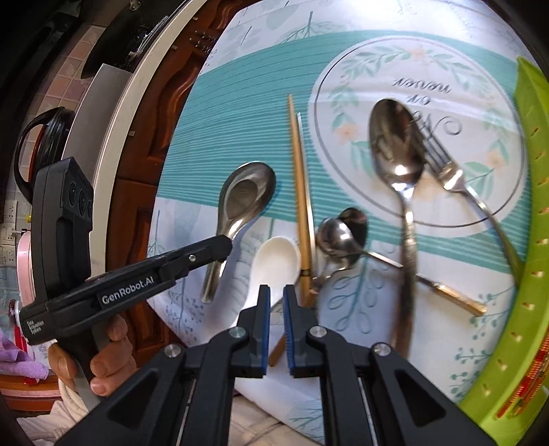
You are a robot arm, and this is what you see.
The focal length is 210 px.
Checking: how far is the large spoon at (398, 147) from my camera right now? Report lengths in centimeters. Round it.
11 cm
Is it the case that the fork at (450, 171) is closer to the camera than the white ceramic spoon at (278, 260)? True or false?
true
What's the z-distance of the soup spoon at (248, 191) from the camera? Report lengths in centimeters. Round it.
17 cm
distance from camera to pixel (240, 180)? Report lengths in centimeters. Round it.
18 cm
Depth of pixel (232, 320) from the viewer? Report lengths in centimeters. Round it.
19 cm
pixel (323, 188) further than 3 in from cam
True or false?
true
